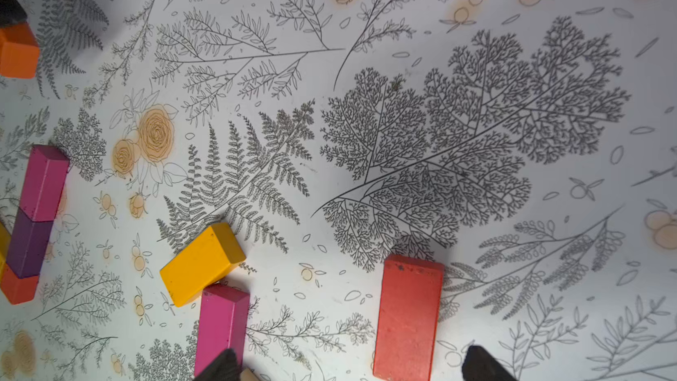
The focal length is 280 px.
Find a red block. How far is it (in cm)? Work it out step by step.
Position in the image: (412, 281)
Edge pixels: (378, 320), (436, 328)
Apparent size = √((436 - 378)² + (328 - 320)²) = 59 px
True size ≈ 2.9 cm
Distance = focal length × true size / apparent size = 280 × 2.9 / 59 = 13.8 cm
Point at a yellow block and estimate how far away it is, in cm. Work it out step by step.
Position in the image: (213, 254)
Edge pixels: (188, 245), (214, 282)
Apparent size = √((214 - 188)² + (282 - 245)²) = 45 px
True size ≈ 3.0 cm
Distance = focal length × true size / apparent size = 280 × 3.0 / 45 = 18.7 cm
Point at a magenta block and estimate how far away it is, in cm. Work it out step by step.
Position in the image: (224, 302)
Edge pixels: (198, 329), (245, 333)
Apparent size = √((245 - 198)² + (333 - 329)²) = 47 px
True size ≈ 3.1 cm
Distance = focal length × true size / apparent size = 280 × 3.1 / 47 = 18.5 cm
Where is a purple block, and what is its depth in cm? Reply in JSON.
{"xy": [30, 237], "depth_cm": 25.7}
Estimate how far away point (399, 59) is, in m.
0.150
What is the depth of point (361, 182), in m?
0.160
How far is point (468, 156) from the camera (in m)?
0.140
